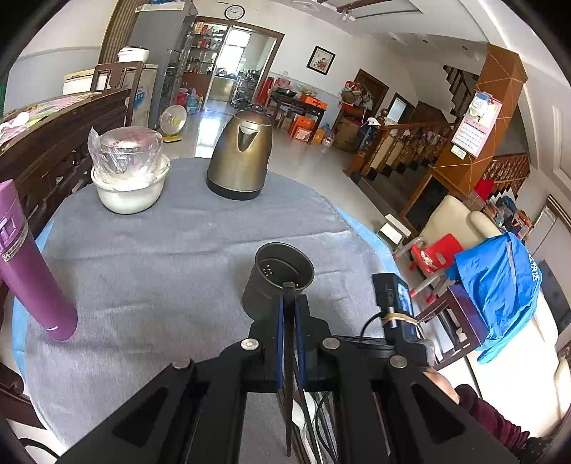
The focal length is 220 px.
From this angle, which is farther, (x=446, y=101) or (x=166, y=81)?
(x=446, y=101)

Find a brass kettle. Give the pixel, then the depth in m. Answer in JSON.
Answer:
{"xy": [242, 157], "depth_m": 0.500}

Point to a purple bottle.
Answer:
(33, 271)

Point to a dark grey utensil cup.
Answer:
[278, 282]

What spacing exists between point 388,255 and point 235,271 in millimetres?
438

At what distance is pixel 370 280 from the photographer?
0.508 m

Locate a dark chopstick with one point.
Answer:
(288, 357)

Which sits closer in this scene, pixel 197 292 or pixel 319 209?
pixel 197 292

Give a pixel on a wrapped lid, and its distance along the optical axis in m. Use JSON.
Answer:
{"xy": [131, 146], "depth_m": 0.302}

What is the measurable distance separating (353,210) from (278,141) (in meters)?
1.842

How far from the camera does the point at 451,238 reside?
4.431 feet

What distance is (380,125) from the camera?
2.488m

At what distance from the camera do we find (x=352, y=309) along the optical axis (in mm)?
419

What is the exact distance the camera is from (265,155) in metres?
0.528

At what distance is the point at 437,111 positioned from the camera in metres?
3.475

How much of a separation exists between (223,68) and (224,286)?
491.0 centimetres

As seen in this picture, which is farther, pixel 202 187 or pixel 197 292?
pixel 202 187

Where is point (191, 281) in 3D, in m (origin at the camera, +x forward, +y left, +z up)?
(0.338, 0.155, -0.060)

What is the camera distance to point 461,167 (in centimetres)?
141.7

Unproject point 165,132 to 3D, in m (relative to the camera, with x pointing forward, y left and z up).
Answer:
(2.004, 1.377, 1.295)

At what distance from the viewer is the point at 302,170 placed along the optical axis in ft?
8.645

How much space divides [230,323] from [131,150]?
361 millimetres
